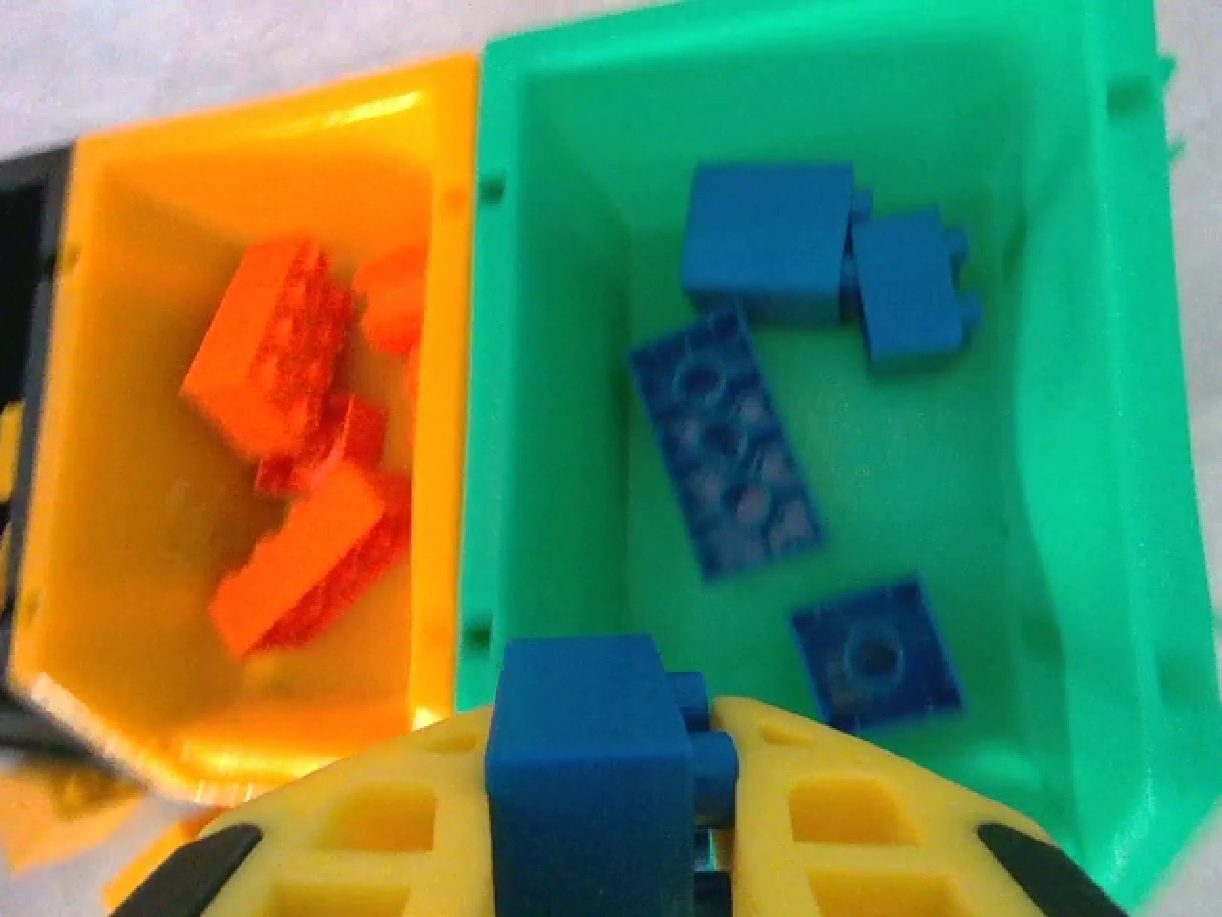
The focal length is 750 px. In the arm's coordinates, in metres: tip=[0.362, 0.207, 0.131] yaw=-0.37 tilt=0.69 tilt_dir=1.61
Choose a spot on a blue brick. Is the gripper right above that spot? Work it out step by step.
Blue brick: at (589, 774)
Where the gripper would land: (614, 744)
Gap right in the picture ≈ 0.005 m, after correcting for the viewing angle (in raw pixels, the point is left of the landing spot)
Gap up in the picture ≈ 0.002 m
Picture right, in the arm's axes = (cos(yaw), sin(yaw)) = (cos(-0.37), sin(-0.37)) = (0.932, -0.362)
Picture up, in the arm's axes = (-sin(yaw), cos(yaw)) = (0.362, 0.932)
Move = gap right × picture right + gap up × picture up = 0.005 × (0.932, -0.362) + 0.002 × (0.362, 0.932) = (0.005, 0.000) m
Target = tip + move = (0.362, 0.207) + (0.005, 0.000) = (0.367, 0.207) m
Length of the move = √(0.005² + 0.000²) = 0.005 m
Lined up (within 0.02 m)? 0.005 < 0.02, so yes
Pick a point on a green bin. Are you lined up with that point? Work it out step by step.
Green bin: at (1070, 497)
Where the gripper would land: (614, 744)
Gap right in the picture ≈ 0.067 m
Gap up in the picture ≈ 0.035 m
Picture right, in the arm's axes = (cos(yaw), sin(yaw)) = (cos(-0.37), sin(-0.37)) = (0.932, -0.362)
Picture up, in the arm's axes = (-sin(yaw), cos(yaw)) = (0.362, 0.932)
Move = gap right × picture right + gap up × picture up = 0.067 × (0.932, -0.362) + 0.035 × (0.362, 0.932) = (0.075, 0.008) m
Target = tip + move = (0.362, 0.207) + (0.075, 0.008) = (0.437, 0.215) m
Length of the move = √(0.075² + 0.008²) = 0.075 m
Lined up (within 0.02 m)? 0.075 ≥ 0.02, so no
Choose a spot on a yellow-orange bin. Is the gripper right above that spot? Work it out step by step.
Yellow-orange bin: at (115, 383)
Where the gripper would land: (614, 744)
Gap right in the picture ≈ -0.152 m
Gap up in the picture ≈ 0.073 m
Picture right, in the arm's axes = (cos(yaw), sin(yaw)) = (cos(-0.37), sin(-0.37)) = (0.932, -0.362)
Picture up, in the arm's axes = (-sin(yaw), cos(yaw)) = (0.362, 0.932)
Move = gap right × picture right + gap up × picture up = -0.152 × (0.932, -0.362) + 0.073 × (0.362, 0.932) = (-0.115, 0.123) m
Target = tip + move = (0.362, 0.207) + (-0.115, 0.123) = (0.247, 0.330) m
Length of the move = √((-0.115)² + 0.123²) = 0.168 m
Lined up (within 0.02 m)? 0.168 ≥ 0.02, so no
